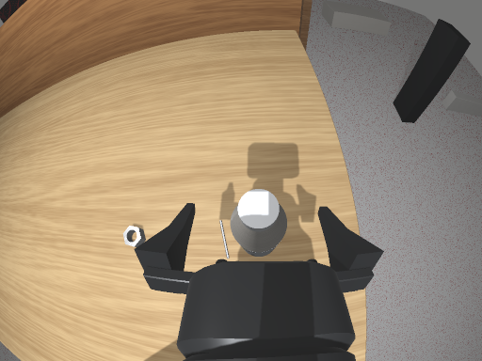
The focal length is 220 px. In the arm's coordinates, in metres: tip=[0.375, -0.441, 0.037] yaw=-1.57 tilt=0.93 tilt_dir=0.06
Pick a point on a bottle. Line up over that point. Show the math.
Bottle: pixel (258, 217)
Where the gripper would land, going straight down: (258, 214)
Error right in the picture ≈ 0.000 m
Error up in the picture ≈ -0.002 m
Picture right, in the arm's axes = (cos(yaw), sin(yaw)) = (cos(-1.57), sin(-1.57)) = (0.001, -1.000)
Picture up, in the arm's axes = (-sin(yaw), cos(yaw)) = (1.000, 0.001)
Move = error right * picture right + error up * picture up = 0.000 * (0.001, -1.000) + (-0.002) * (1.000, 0.001) = (-0.002, 0.000) m
Target = tip + move = (0.375, -0.441) + (-0.002, 0.000) = (0.373, -0.441) m
Length of the move = sqrt((-0.002)^2 + 0.000^2) = 0.002 m
Lined up already (within 0.02 m)? 0.002 < 0.02, so yes
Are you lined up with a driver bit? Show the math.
Driver bit: pixel (224, 239)
Where the gripper would land, going straight down: (258, 214)
Error right in the picture ≈ -0.051 m
Error up in the picture ≈ 0.003 m
Picture right, in the arm's axes = (cos(yaw), sin(yaw)) = (cos(-1.57), sin(-1.57)) = (0.001, -1.000)
Picture up, in the arm's axes = (-sin(yaw), cos(yaw)) = (1.000, 0.001)
Move = error right * picture right + error up * picture up = -0.051 * (0.001, -1.000) + 0.003 * (1.000, 0.001) = (0.003, 0.051) m
Target = tip + move = (0.375, -0.441) + (0.003, 0.051) = (0.378, -0.390) m
Length of the move = sqrt(0.003^2 + 0.051^2) = 0.051 m
Lined up (within 0.02 m)? 0.051 >= 0.02, so no
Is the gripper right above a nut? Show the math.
Nut: pixel (130, 234)
Where the gripper would land, going straight down: (258, 214)
Error right in the picture ≈ -0.210 m
Error up in the picture ≈ -0.001 m
Picture right, in the arm's axes = (cos(yaw), sin(yaw)) = (cos(-1.57), sin(-1.57)) = (0.001, -1.000)
Picture up, in the arm's axes = (-sin(yaw), cos(yaw)) = (1.000, 0.001)
Move = error right * picture right + error up * picture up = -0.210 * (0.001, -1.000) + (-0.001) * (1.000, 0.001) = (-0.001, 0.210) m
Target = tip + move = (0.375, -0.441) + (-0.001, 0.210) = (0.374, -0.231) m
Length of the move = sqrt((-0.001)^2 + 0.210^2) = 0.210 m
Lined up (within 0.02 m)? 0.210 >= 0.02, so no
